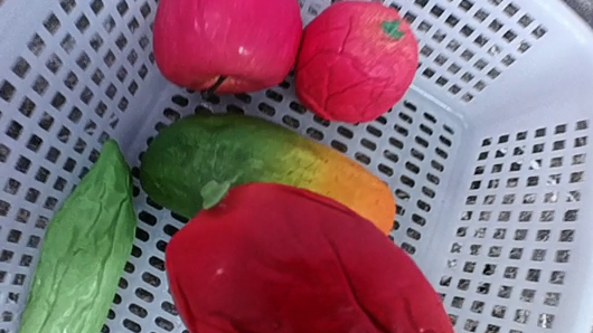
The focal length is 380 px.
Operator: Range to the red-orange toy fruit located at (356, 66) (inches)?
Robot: 6.9
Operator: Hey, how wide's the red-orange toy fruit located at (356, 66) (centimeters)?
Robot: 6.0
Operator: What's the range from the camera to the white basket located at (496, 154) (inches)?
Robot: 8.9
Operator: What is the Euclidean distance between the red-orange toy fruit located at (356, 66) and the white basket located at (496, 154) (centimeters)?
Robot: 10.9
